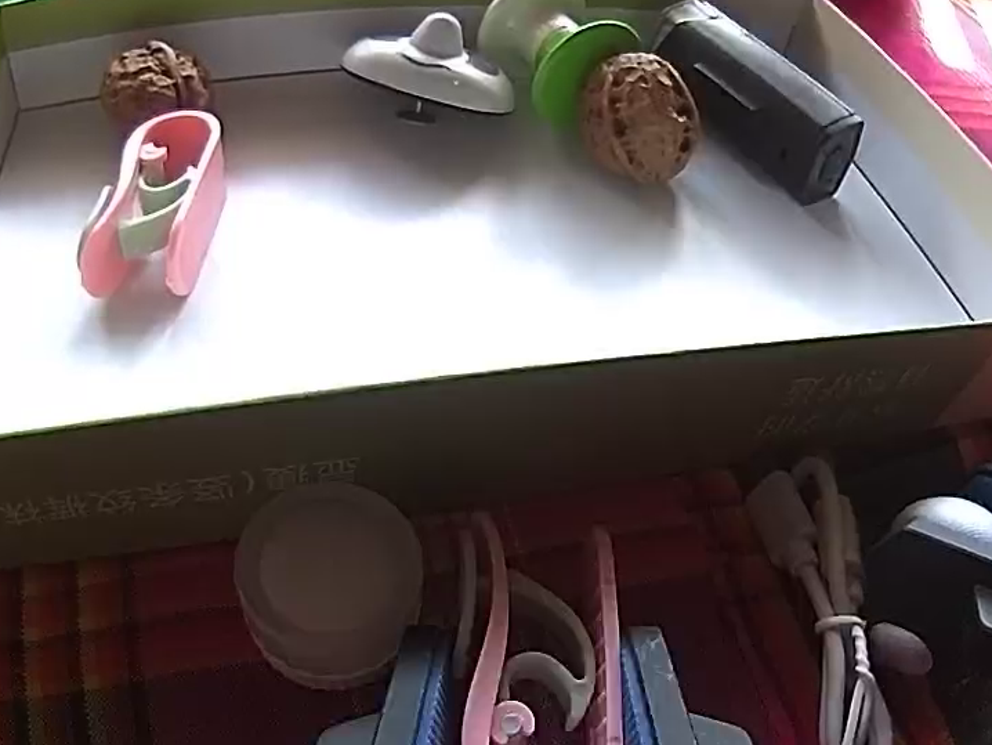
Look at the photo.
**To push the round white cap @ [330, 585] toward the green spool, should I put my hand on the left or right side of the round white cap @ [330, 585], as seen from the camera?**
left

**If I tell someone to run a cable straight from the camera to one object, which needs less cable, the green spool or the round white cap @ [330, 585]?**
the round white cap

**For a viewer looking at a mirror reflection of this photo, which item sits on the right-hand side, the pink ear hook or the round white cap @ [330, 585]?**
the round white cap

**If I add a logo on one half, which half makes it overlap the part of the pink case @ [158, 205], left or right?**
left

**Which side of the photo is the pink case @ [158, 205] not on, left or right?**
right

